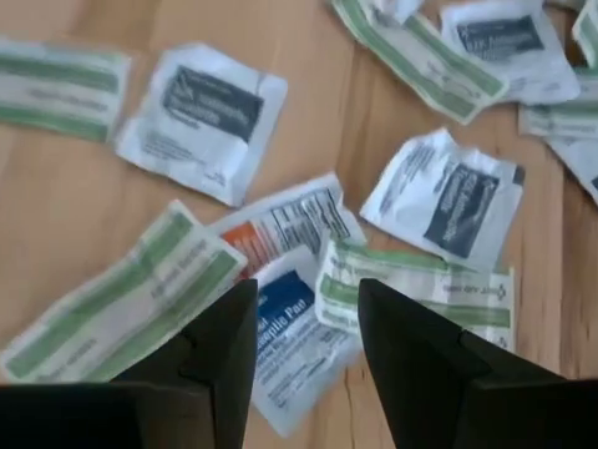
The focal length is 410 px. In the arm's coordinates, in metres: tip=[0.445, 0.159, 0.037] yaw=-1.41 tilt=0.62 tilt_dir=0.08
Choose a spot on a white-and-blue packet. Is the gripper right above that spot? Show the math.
White-and-blue packet: pixel (287, 327)
Where the gripper would land: (299, 301)
Gap right in the picture ≈ -0.004 m
Gap up in the picture ≈ -0.010 m
Picture right, in the arm's axes = (cos(yaw), sin(yaw)) = (cos(-1.41), sin(-1.41)) = (0.160, -0.987)
Picture up, in the arm's axes = (-sin(yaw), cos(yaw)) = (0.987, 0.160)
Move = gap right × picture right + gap up × picture up = -0.004 × (0.160, -0.987) + (-0.010) × (0.987, 0.160) = (-0.011, 0.002) m
Goal = tip + move = (0.445, 0.159) + (-0.011, 0.002) = (0.434, 0.161) m
Length of the move = √((-0.011)² + 0.002²) = 0.011 m
Lined up (within 0.02 m)? 0.011 < 0.02, so yes
